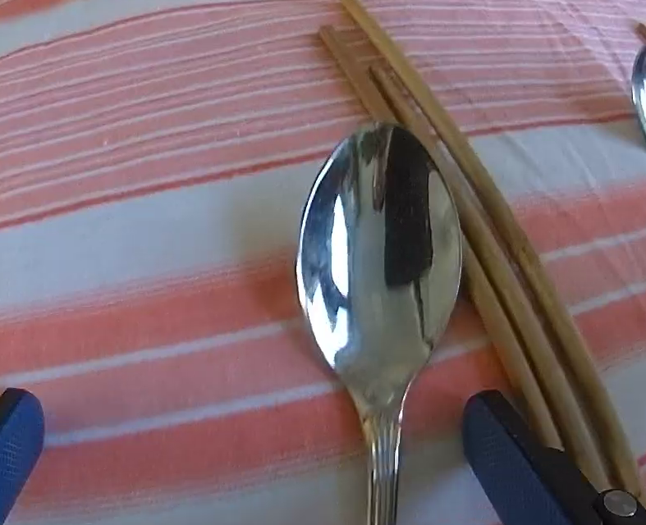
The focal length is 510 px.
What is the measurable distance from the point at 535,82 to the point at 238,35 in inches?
4.35

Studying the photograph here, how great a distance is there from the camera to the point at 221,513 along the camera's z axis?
100 mm

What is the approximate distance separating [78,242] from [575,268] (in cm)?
14.0

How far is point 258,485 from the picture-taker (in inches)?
4.09

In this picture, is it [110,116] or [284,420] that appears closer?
[284,420]

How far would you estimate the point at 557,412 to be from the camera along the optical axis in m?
0.114

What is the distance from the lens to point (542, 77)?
0.561 feet

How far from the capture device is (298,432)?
0.362 feet

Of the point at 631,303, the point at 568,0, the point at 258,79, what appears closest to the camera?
the point at 631,303

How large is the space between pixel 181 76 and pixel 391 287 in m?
0.099

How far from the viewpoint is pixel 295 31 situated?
0.168m

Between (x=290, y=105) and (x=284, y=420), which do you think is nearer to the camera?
(x=284, y=420)

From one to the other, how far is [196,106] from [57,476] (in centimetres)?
11.4

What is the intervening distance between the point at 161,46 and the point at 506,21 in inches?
5.45

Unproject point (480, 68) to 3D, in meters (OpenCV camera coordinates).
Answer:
(0.059, -0.069, 0.169)

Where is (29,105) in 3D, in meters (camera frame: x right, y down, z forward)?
(-0.098, -0.054, 0.145)

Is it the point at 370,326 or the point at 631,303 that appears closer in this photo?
the point at 370,326

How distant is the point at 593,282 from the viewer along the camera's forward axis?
134 millimetres

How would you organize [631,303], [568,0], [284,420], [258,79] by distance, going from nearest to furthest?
[284,420]
[631,303]
[258,79]
[568,0]

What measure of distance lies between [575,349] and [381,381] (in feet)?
0.179

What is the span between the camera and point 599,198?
14.8 centimetres

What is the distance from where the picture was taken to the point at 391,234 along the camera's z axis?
0.378 ft

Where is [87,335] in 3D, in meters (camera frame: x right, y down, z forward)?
(-0.058, 0.018, 0.115)
